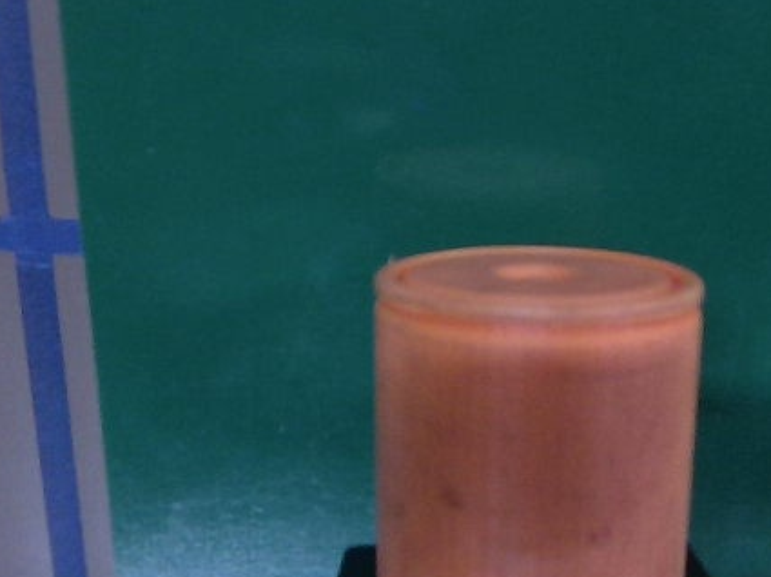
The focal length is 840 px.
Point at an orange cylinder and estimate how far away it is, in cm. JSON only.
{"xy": [539, 367], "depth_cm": 11.4}
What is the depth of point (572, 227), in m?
0.16
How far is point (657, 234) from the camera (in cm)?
15.7
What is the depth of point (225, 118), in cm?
14.7
